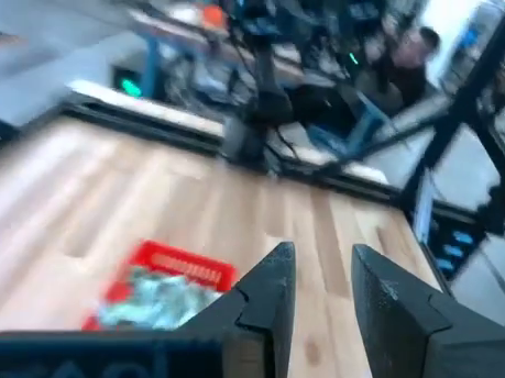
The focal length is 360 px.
The left-right offset of the red basket @ x=164, y=258 with respect to the end effector is 0.163 m to the left.
From the lens, the red basket @ x=164, y=258 is about 0.411 m away.
